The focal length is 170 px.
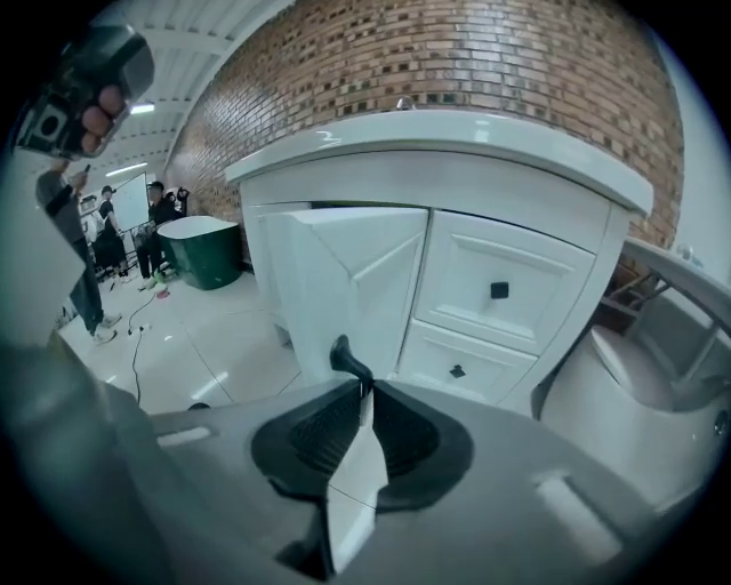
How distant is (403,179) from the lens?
256 mm

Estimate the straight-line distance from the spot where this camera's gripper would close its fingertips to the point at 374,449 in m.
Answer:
0.568

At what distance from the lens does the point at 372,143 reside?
22.4 centimetres

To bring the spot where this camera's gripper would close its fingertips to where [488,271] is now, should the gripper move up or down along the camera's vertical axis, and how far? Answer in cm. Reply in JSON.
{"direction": "up", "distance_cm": 9.1}

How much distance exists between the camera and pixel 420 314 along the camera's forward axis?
1.173 feet

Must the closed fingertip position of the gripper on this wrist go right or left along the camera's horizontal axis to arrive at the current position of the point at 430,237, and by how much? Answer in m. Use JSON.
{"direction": "right", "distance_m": 0.115}

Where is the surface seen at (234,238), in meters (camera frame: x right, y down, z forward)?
(-1.196, -0.505, 1.293)

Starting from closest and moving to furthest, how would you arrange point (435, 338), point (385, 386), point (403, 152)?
point (385, 386)
point (403, 152)
point (435, 338)

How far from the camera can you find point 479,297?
281mm

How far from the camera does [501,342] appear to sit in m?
0.291

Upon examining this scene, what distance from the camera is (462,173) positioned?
0.686ft

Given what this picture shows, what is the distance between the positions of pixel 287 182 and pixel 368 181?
0.238 meters

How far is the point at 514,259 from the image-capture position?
22.5 cm

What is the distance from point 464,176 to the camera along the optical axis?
21.0cm

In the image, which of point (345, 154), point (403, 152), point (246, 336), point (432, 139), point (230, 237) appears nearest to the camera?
point (432, 139)

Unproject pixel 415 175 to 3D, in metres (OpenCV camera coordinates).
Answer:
(0.079, -0.194, 0.244)

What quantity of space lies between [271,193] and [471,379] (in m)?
0.730

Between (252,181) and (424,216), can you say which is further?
(252,181)

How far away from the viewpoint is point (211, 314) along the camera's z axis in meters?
1.002

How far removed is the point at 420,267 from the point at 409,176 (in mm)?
162

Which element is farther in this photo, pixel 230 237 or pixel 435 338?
pixel 230 237

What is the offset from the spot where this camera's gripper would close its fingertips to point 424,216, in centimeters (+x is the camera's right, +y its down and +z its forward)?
(9.8, -17.7, 14.7)

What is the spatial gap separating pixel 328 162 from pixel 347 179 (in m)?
0.064

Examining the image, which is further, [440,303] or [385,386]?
[440,303]

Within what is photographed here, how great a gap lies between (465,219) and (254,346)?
3.426ft

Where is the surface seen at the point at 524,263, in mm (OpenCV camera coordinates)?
(254, -50, 218)

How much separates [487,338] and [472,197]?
268mm
